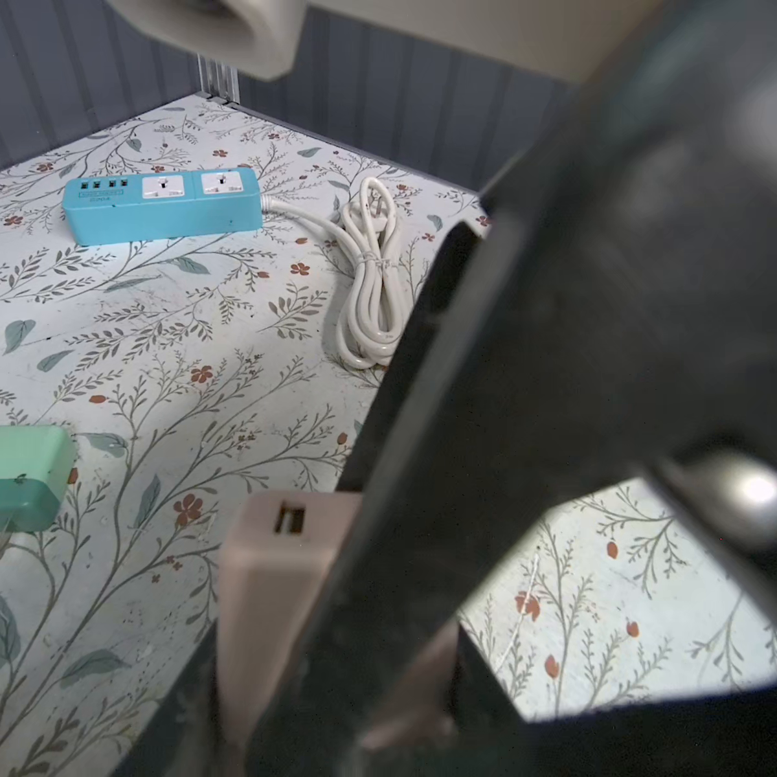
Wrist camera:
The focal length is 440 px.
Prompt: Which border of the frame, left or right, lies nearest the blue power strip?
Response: left

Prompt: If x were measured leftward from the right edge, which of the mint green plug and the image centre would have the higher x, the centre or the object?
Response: the object

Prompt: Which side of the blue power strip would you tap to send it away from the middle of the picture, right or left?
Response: right

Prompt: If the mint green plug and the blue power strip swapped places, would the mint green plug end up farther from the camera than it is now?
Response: yes

